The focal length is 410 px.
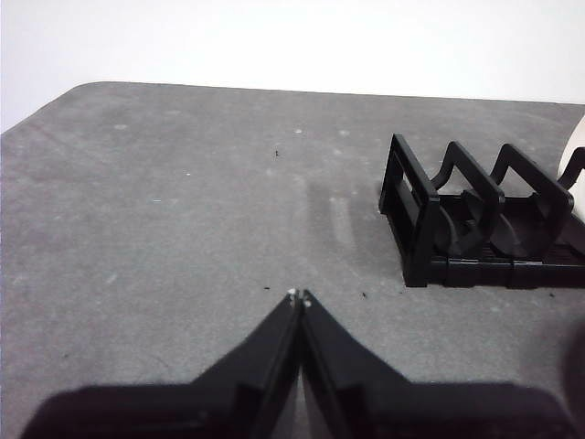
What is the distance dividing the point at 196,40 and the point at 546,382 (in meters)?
0.68

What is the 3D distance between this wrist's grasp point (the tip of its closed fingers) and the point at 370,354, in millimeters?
46

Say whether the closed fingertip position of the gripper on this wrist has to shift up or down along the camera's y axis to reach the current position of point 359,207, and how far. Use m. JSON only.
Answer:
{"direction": "up", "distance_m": 0.040}

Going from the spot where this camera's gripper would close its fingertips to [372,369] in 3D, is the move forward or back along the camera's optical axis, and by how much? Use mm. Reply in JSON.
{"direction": "back", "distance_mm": 50}

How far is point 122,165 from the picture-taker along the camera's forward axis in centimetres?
45.6

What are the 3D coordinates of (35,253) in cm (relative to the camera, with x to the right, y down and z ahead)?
(-20.4, 2.6, 32.3)

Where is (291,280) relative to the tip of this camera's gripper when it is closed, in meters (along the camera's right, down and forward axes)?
(-0.006, 0.019, 0.182)

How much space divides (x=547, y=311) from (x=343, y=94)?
0.53 meters

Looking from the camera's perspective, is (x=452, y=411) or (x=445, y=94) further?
(x=445, y=94)

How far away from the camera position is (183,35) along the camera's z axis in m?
0.69

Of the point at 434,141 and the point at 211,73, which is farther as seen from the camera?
the point at 211,73

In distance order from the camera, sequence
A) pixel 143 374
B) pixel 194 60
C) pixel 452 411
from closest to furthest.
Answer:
pixel 452 411
pixel 143 374
pixel 194 60

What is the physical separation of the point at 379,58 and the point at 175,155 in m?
0.43

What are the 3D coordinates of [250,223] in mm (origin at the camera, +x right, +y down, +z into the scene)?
(-44, 3, 375)

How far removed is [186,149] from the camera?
0.50 meters

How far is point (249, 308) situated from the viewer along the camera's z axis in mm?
287

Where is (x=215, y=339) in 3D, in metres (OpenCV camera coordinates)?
(-0.053, 0.076, 0.263)

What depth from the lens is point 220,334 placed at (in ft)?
0.87

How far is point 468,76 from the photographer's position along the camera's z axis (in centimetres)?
75.2

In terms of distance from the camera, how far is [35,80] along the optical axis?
0.71 m

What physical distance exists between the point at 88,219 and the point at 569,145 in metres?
0.46

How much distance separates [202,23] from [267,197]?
0.42 m

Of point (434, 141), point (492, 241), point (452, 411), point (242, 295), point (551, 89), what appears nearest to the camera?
point (452, 411)

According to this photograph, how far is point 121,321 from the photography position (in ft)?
0.89

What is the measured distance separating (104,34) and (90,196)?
1.380 feet

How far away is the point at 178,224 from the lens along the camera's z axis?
36.6cm

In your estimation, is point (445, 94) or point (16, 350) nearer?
point (16, 350)
